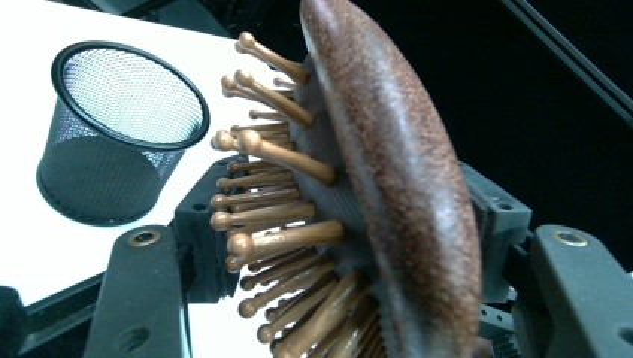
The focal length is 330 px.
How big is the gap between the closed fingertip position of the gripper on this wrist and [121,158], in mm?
147

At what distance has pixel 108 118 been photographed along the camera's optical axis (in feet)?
0.734

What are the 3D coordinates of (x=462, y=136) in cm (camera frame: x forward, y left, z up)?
(104.6, -47.2, 13.8)

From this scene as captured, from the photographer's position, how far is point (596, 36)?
821mm

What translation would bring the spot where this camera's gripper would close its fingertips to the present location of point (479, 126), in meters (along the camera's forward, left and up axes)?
(0.903, -0.505, 0.169)

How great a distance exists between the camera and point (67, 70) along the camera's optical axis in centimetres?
18.1

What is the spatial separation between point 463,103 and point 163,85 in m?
1.007

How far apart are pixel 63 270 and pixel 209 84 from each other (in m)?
0.281

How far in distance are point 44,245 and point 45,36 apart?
23.5 centimetres

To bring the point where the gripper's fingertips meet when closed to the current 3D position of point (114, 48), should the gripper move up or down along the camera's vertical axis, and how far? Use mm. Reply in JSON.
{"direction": "up", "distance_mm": 86}

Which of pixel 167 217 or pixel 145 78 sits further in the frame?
pixel 167 217

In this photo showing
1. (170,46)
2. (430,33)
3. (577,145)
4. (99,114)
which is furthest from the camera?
(430,33)

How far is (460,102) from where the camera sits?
1.042 meters

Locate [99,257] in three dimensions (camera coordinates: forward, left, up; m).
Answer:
(0.221, 0.149, -0.054)

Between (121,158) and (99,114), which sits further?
(99,114)

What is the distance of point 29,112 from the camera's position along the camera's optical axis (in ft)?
0.819

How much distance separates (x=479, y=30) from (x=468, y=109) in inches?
9.39

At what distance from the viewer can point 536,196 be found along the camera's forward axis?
3.061 feet

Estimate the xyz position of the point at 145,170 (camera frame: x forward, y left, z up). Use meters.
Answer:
(0.203, 0.108, 0.005)

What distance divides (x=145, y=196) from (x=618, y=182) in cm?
106.2

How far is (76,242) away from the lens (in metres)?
0.218

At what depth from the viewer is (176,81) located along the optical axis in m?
0.236

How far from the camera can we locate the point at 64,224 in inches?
8.65

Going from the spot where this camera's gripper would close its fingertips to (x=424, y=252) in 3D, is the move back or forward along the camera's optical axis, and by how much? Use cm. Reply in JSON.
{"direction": "back", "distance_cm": 5.8}

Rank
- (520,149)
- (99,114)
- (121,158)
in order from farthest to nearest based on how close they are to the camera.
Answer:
(520,149) > (99,114) > (121,158)

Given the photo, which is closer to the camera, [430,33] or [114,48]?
[114,48]

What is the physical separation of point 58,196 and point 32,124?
0.074 metres
